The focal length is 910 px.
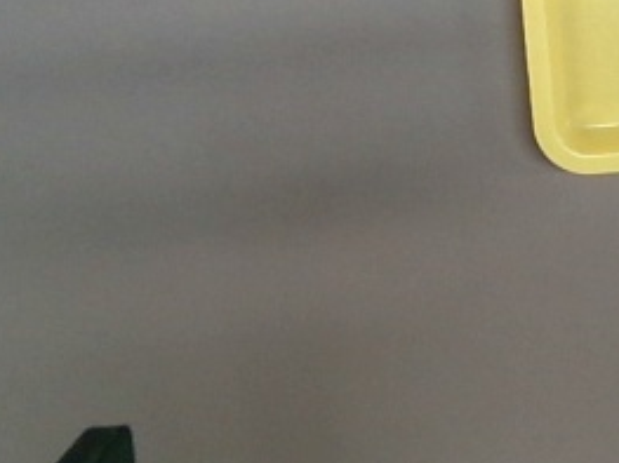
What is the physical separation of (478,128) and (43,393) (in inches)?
15.82

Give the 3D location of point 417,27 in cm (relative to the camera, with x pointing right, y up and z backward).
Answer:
(7.2, 13.7, -60.0)

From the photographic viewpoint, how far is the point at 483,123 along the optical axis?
2.017 ft

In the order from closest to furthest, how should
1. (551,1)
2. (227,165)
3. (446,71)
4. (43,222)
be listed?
(551,1) → (446,71) → (227,165) → (43,222)

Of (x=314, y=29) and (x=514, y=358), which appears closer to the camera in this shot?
(x=314, y=29)

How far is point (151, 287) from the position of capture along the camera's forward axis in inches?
28.20

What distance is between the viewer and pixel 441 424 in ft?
2.324

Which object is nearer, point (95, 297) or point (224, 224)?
point (224, 224)

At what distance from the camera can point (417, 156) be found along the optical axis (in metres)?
0.634

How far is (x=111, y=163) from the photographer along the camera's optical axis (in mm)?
685

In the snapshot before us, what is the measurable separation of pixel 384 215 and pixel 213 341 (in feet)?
0.554

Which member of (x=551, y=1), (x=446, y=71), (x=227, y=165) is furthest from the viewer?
(x=227, y=165)

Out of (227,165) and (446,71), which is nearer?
(446,71)

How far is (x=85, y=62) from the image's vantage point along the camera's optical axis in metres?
0.661

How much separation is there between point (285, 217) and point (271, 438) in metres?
0.183

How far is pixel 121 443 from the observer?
0.158 metres

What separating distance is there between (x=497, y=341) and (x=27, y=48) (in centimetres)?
39.6

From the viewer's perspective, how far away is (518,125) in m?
0.610

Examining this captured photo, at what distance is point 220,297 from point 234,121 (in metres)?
0.137

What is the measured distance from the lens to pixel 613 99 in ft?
1.938

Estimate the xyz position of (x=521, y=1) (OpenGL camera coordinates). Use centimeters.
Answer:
(13.9, 15.2, -57.8)

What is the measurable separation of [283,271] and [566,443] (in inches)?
9.81

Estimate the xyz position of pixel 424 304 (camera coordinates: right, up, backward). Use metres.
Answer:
(0.085, -0.053, -0.675)
